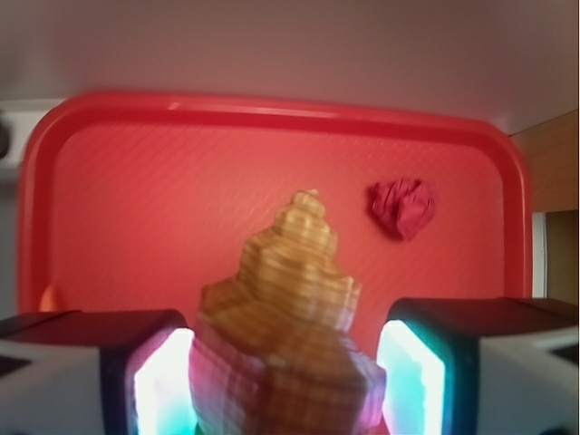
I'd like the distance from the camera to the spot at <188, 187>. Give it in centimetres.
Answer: Approx. 23.2 centimetres.
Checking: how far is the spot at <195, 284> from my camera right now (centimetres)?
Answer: Approx. 22.9 centimetres.
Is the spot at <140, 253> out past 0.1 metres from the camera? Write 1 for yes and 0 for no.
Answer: 1
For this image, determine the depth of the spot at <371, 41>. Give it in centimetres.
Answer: Approx. 16.9 centimetres.
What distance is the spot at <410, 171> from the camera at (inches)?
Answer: Approx. 10.0 inches.
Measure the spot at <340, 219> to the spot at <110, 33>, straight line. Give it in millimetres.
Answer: Approx. 202 millimetres.
